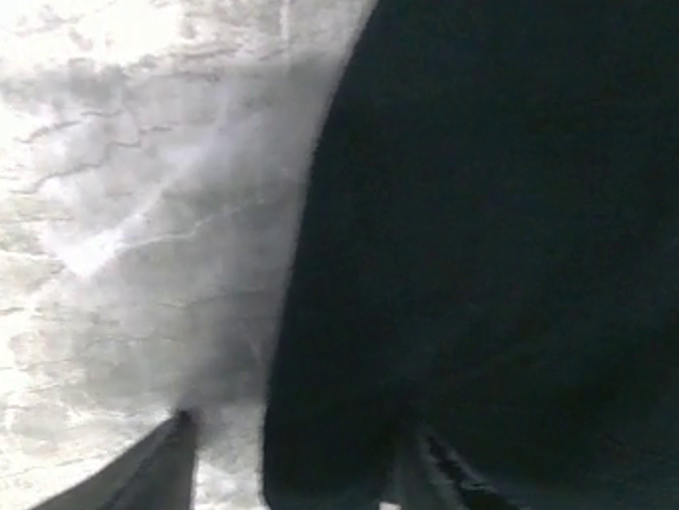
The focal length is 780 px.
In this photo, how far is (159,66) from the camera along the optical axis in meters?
0.101

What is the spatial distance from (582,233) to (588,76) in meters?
0.024

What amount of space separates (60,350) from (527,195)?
8.1 cm

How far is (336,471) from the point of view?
5.73 inches

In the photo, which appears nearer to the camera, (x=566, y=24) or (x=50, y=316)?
(x=566, y=24)

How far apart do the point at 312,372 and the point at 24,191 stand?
5.3 centimetres

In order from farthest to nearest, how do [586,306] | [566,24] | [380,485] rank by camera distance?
[380,485]
[586,306]
[566,24]

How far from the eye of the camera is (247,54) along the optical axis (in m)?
0.100

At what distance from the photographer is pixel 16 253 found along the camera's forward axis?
0.388ft

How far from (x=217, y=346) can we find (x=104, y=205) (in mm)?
33

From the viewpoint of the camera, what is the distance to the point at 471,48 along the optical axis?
97 mm

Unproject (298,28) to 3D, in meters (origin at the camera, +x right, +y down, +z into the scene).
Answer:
(-0.005, -0.027, 0.099)

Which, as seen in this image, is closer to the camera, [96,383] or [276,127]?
[276,127]

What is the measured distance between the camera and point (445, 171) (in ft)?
0.351

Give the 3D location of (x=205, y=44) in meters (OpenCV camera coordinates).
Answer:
(-0.017, -0.026, 0.099)

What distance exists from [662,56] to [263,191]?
55mm

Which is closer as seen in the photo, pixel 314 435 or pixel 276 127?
pixel 276 127

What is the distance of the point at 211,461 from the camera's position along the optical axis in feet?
0.505

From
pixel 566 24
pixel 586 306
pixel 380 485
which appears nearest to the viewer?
pixel 566 24

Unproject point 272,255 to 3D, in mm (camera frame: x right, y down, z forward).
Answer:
(-10, 0, 121)

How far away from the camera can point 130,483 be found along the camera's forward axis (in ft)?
0.336

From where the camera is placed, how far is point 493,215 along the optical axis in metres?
0.111

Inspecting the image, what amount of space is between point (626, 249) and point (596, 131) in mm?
21
